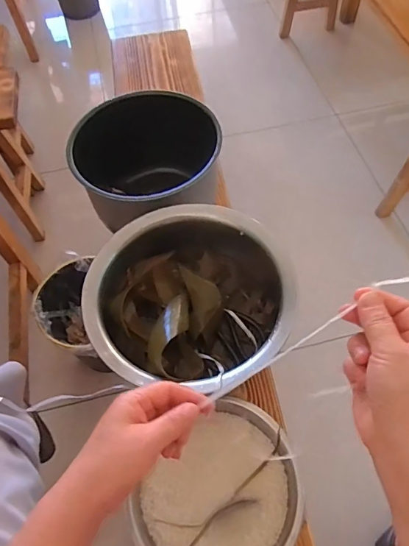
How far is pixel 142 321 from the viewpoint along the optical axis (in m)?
0.570

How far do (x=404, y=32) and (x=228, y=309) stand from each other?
0.885 meters

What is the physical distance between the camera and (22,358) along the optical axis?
0.923 meters

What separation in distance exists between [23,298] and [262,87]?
142.8 cm

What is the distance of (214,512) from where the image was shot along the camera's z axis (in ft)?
1.581

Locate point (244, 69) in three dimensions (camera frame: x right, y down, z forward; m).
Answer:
(0.182, -0.924, 1.913)

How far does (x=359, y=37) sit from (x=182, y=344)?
5.560ft

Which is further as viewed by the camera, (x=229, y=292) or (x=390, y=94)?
(x=390, y=94)

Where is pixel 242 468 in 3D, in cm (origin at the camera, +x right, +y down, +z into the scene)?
(4.5, 23.2, 50.1)

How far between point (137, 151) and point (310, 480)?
734mm

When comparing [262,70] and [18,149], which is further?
[262,70]

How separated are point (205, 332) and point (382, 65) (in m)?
1.663

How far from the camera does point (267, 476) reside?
0.491 metres

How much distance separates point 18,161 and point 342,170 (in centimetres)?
97.9

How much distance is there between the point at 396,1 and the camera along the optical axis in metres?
1.063

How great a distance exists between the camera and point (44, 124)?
5.729ft

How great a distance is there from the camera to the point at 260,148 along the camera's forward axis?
1.432 meters

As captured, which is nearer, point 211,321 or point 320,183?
point 211,321

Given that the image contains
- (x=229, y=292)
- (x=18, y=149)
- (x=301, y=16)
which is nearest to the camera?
(x=229, y=292)

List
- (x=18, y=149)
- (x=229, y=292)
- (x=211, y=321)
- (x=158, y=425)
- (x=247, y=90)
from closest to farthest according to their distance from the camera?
(x=158, y=425) → (x=211, y=321) → (x=229, y=292) → (x=18, y=149) → (x=247, y=90)

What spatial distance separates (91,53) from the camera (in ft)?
5.822

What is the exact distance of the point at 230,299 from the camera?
0.603 meters

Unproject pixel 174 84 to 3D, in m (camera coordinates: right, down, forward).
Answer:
(-0.065, -0.412, 0.919)
